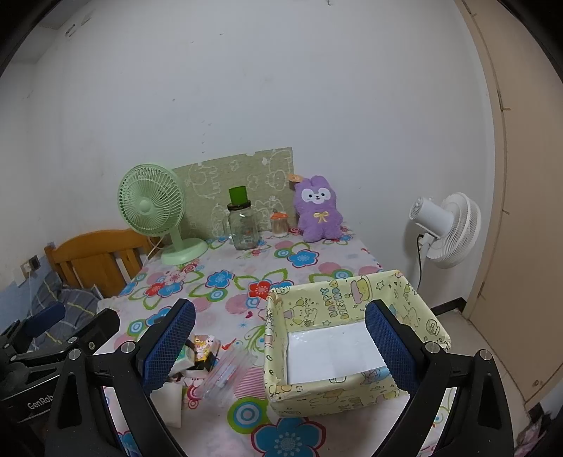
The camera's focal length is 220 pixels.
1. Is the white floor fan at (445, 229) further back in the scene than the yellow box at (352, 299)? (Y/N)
Y.
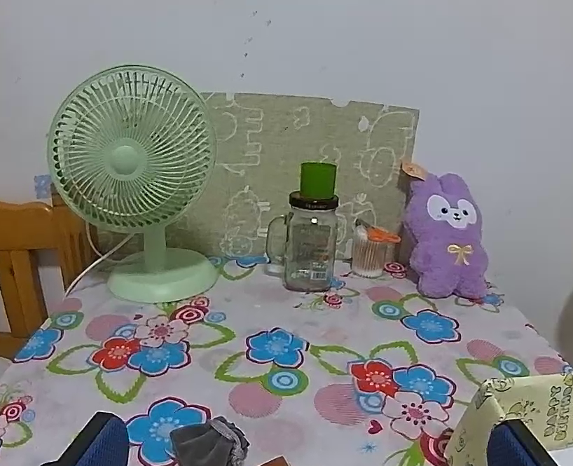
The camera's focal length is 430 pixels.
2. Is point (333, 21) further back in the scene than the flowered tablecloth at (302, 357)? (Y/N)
Y.
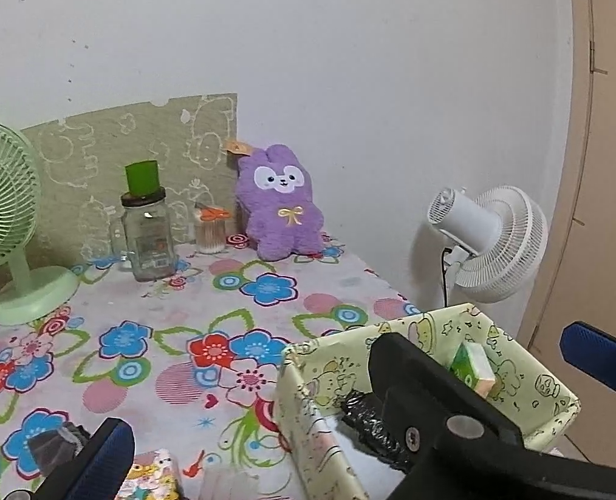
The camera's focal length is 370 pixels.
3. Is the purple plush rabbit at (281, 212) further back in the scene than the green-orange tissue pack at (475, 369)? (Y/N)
Y.
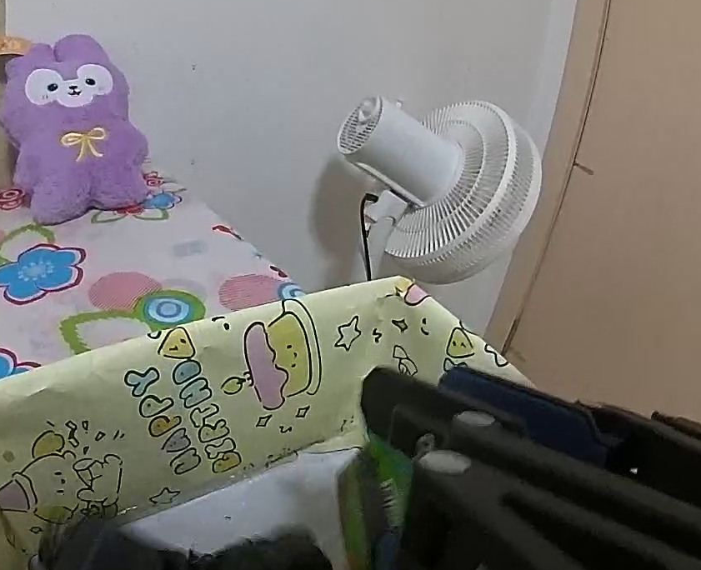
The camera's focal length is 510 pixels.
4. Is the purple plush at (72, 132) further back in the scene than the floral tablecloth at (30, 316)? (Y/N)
Y.
